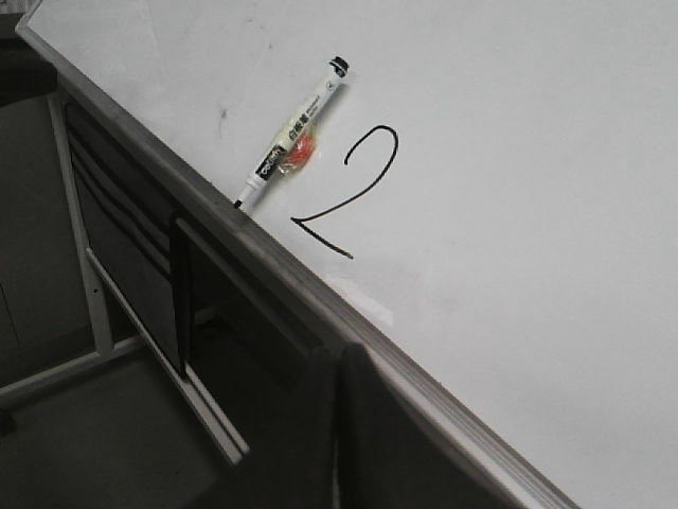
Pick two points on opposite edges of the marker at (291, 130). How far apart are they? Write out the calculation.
True size ≈ 13.5 cm
Edge pixels: (236, 207), (343, 61)
Size in pixels = √((343 − 236)² + (207 − 61)²) = 181 px
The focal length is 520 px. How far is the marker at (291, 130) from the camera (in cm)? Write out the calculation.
Distance = focal length × true size / size in pixels = 520 × 13.5 / 181 = 38.8 cm
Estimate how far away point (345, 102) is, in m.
0.40
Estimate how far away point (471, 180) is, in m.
0.32
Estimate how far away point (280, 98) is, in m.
0.44
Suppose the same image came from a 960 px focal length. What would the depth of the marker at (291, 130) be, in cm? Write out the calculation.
Distance = focal length × true size / size in pixels = 960 × 13.5 / 181 = 71.6 cm
